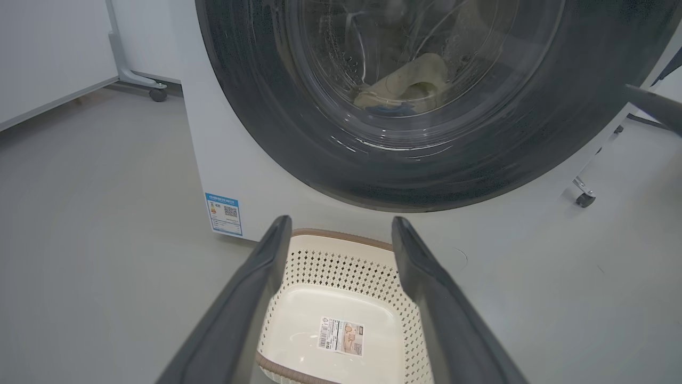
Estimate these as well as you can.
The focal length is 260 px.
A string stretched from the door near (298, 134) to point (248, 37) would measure 12 centimeters.
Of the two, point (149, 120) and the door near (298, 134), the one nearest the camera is the door near (298, 134).
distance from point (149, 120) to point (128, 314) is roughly 75 centimeters
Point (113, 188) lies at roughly 65 centimeters from the camera.
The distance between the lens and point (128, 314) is 44 centimeters.
